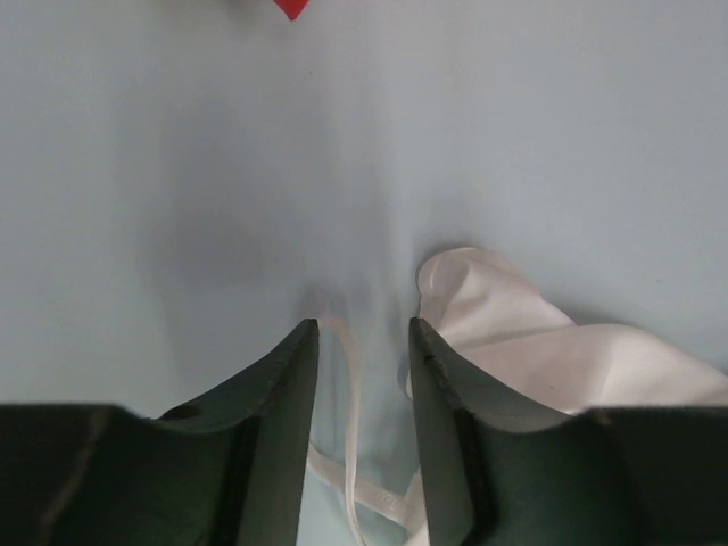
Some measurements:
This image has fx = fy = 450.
(1) the depth at the thin strap near (353, 400)?
Solution: ~175 mm.
(2) Please compare point (245, 433) and point (692, 193) and say which is nearer to the camera.
Solution: Point (245, 433).
(3) depth of point (345, 289)
Solution: ~171 mm.
(4) Next, the distance between point (345, 289) and the thin strap near (353, 400).
Solution: ~44 mm.
(5) what's the real distance point (206, 185) to point (339, 364)
Solution: ~83 mm.
